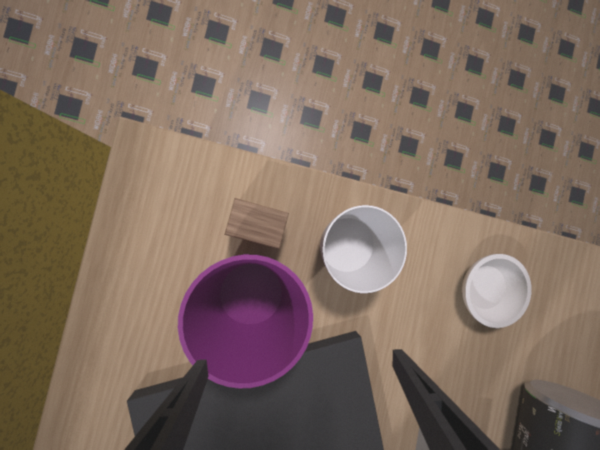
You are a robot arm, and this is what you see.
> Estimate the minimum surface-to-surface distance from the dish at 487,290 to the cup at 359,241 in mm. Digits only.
88
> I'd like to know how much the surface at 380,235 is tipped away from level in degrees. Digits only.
79
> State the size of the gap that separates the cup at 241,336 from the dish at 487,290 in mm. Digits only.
164
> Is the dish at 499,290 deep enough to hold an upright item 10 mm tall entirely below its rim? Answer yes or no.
yes
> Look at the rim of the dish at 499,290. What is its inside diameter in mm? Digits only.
62
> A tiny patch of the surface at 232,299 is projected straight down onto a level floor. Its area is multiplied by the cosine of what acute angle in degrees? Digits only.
0
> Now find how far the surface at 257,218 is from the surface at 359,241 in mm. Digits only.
100
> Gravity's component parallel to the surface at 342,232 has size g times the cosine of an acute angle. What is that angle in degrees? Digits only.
90
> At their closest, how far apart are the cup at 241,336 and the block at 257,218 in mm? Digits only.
11
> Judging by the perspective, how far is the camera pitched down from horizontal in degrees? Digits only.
82
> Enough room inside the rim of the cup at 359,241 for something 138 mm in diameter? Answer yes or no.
no
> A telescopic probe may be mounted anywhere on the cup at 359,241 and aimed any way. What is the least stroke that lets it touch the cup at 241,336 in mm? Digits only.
25
